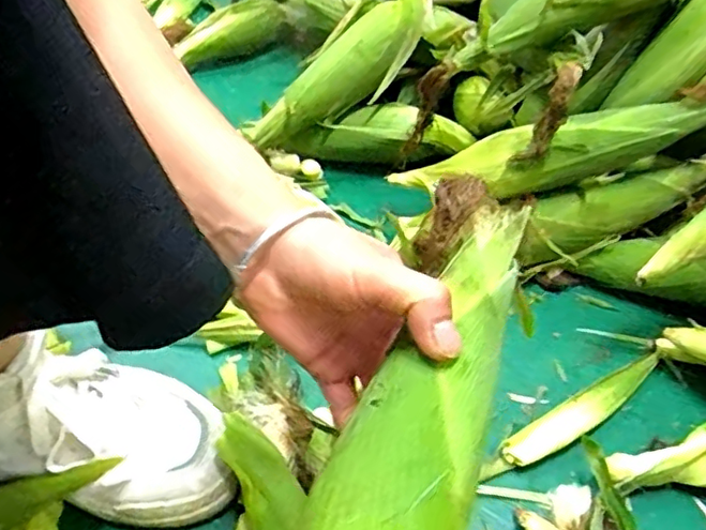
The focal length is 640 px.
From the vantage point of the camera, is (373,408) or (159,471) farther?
(159,471)

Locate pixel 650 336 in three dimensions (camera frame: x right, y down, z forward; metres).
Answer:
(0.275, 0.066, 0.581)

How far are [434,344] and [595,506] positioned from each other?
0.911 feet

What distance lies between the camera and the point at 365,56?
27.04 inches

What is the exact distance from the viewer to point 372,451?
0.269 metres

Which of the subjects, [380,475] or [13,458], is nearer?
[380,475]

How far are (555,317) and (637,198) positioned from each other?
13.6 centimetres

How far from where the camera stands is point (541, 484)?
0.485m

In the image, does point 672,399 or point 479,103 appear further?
point 479,103

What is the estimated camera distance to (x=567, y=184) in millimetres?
592

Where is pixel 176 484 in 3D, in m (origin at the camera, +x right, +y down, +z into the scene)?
(-0.118, 0.146, 0.429)

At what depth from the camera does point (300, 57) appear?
0.863m

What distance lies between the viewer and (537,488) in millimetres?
483

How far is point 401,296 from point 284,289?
0.061 meters

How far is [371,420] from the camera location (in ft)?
0.911

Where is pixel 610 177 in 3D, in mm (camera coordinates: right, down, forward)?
(238, -81, 583)

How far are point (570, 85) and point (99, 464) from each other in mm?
467

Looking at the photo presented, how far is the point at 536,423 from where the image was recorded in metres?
0.502

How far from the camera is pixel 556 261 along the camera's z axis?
0.614 meters

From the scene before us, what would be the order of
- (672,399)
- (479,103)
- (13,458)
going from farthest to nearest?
(479,103), (672,399), (13,458)

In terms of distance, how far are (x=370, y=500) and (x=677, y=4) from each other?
1.831 feet

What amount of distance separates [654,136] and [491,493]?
1.117 feet

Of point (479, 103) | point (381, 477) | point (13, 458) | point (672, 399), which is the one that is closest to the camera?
point (381, 477)
